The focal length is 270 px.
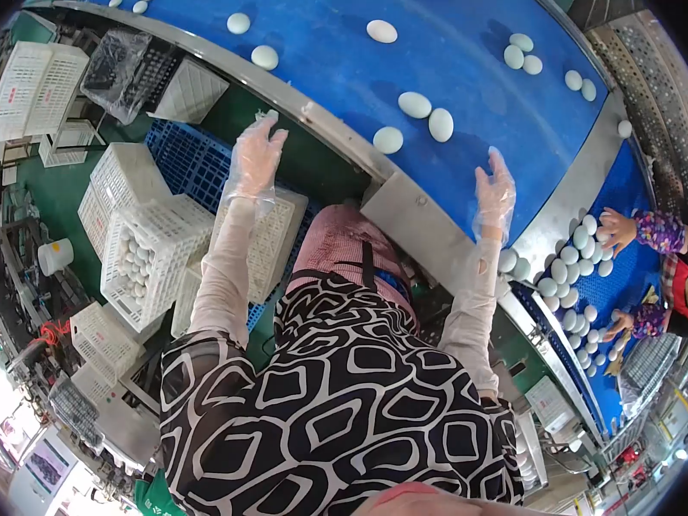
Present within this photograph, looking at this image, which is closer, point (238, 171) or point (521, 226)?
point (238, 171)

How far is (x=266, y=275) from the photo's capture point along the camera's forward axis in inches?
41.20

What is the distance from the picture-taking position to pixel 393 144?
0.425m

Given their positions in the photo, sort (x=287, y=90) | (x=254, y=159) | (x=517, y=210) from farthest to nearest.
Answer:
(x=517, y=210) → (x=287, y=90) → (x=254, y=159)

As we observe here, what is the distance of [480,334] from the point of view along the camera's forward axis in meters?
0.366

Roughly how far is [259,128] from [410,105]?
26.3cm

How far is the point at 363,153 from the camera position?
42.7 centimetres

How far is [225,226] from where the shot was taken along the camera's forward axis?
14.51 inches

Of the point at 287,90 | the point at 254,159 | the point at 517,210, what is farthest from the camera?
the point at 517,210

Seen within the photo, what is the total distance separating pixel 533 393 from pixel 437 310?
7.037 feet

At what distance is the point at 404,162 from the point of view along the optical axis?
18.09 inches

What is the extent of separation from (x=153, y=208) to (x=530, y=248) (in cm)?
137.1

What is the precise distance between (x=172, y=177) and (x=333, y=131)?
122.6 cm

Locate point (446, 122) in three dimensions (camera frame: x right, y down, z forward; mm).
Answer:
(185, -242, 401)

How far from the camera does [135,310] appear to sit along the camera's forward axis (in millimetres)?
932

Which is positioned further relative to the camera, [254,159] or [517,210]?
[517,210]

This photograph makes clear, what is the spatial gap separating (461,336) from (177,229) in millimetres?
1070

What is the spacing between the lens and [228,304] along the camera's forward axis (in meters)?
0.345

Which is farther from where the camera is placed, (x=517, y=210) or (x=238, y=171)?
(x=517, y=210)

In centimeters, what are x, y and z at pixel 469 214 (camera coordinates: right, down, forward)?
(25.1, -8.8, 48.2)

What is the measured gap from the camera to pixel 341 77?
0.420 metres

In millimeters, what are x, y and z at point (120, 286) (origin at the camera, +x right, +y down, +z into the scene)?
(-1133, 138, 979)

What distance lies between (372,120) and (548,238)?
488mm
